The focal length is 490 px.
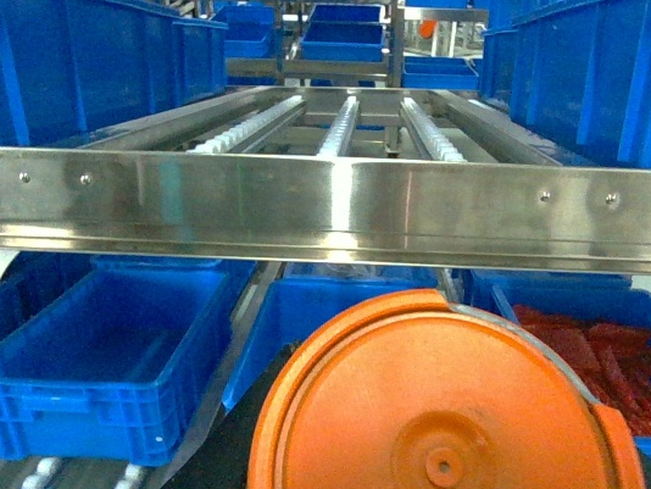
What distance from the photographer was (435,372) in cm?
6.4

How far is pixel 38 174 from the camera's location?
1.486 ft

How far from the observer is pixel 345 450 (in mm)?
64

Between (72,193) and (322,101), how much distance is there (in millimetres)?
944

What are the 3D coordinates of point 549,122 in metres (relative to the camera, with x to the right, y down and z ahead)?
(0.299, -0.163, 0.641)

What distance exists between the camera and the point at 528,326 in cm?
102.7

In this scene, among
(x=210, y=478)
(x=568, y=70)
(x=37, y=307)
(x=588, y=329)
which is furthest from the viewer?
(x=37, y=307)

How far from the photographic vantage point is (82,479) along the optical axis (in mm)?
794

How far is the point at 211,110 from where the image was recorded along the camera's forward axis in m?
0.841

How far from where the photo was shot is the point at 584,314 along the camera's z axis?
1.073 m

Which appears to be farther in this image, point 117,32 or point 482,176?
point 117,32

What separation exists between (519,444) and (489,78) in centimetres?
121.8

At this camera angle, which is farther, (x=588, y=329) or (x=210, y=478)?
(x=588, y=329)

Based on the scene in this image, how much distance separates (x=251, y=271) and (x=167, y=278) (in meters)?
0.293

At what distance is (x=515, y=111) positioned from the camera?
0.784m

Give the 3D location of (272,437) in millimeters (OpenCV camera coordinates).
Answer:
(-7, 25, 64)

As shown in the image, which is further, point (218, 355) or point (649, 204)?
point (218, 355)

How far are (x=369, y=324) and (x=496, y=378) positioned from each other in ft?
0.060

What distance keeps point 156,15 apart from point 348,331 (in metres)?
0.831

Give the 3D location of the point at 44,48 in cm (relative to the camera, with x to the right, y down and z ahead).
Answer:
(-28.3, -19.9, 50.9)

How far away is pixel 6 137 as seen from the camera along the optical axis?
472mm

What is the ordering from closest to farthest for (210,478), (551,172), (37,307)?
(210,478), (551,172), (37,307)

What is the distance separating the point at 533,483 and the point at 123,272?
116.8 cm
